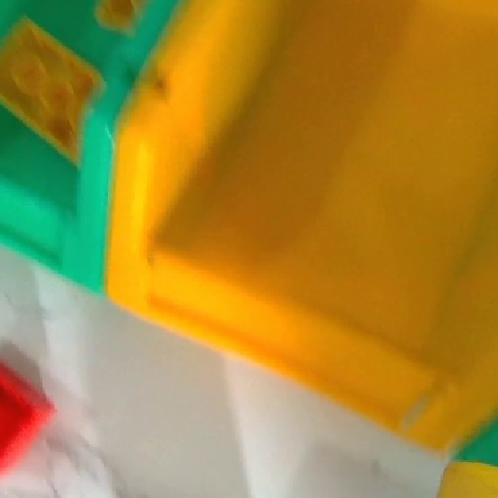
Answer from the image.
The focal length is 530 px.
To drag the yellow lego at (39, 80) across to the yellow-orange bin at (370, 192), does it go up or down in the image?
down
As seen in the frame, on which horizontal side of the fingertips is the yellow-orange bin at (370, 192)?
right
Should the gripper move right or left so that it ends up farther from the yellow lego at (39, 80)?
right
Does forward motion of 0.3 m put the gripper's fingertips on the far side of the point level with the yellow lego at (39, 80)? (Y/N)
Y
